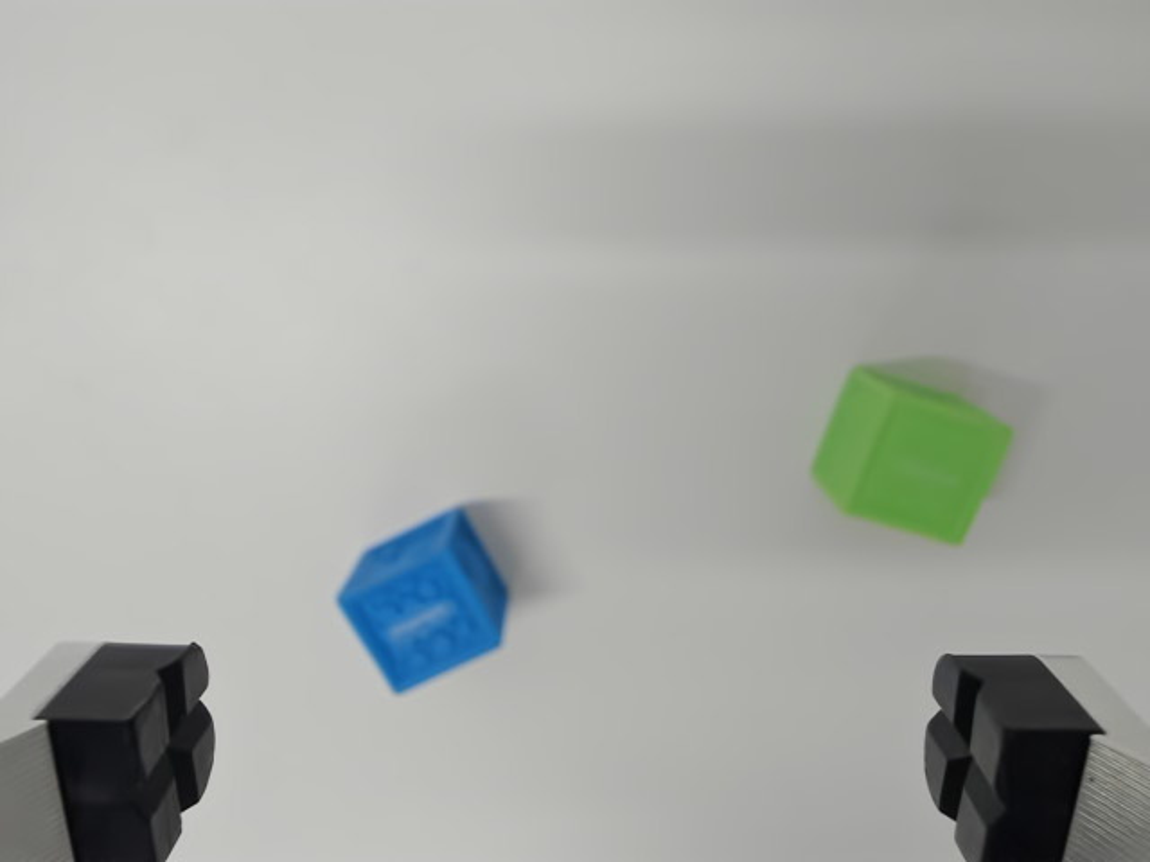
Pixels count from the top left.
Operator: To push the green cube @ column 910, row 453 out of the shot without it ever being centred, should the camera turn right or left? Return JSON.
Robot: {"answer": "left"}
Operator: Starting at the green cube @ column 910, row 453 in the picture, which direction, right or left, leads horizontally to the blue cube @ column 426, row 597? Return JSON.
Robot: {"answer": "left"}
